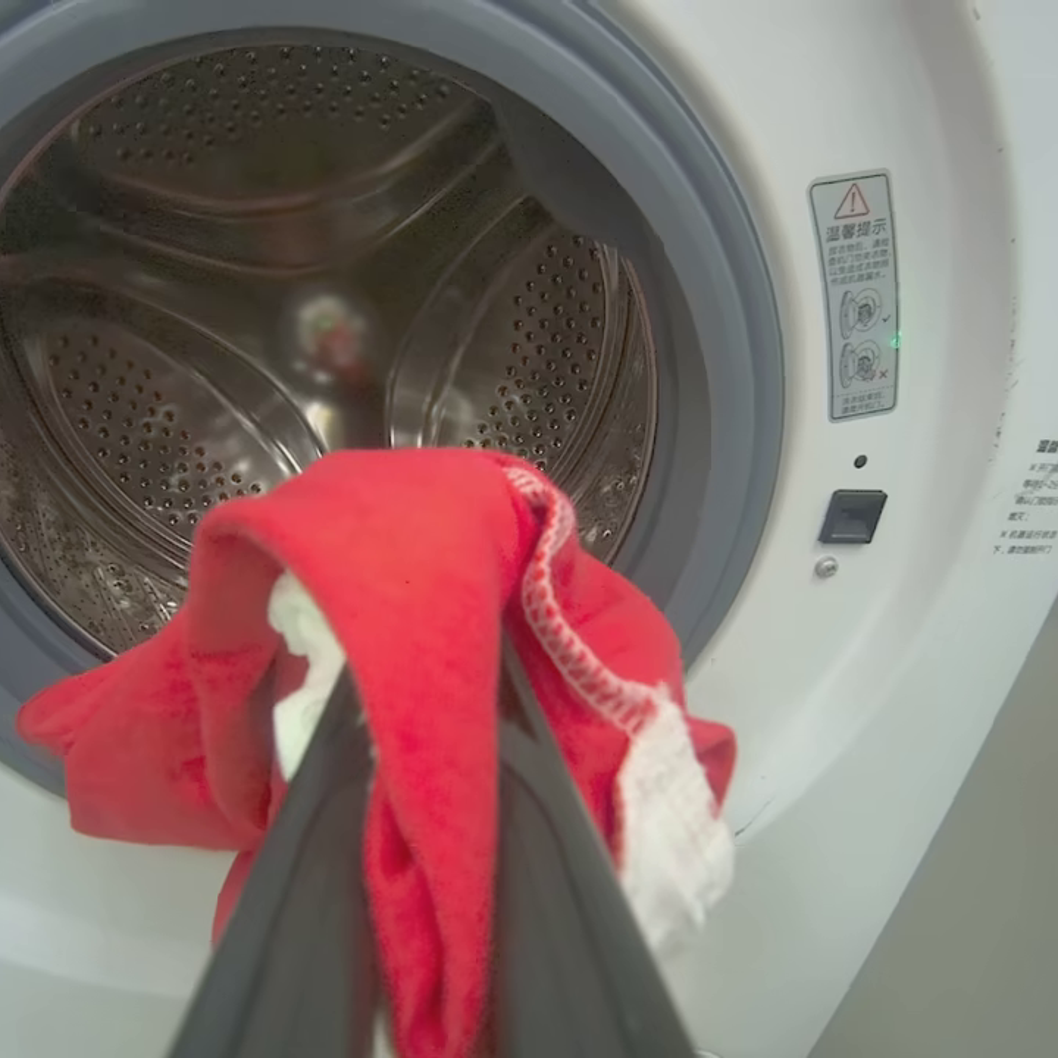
The maximum extent of the warning sticker near (x=850, y=200) is roughly 79 millimetres.
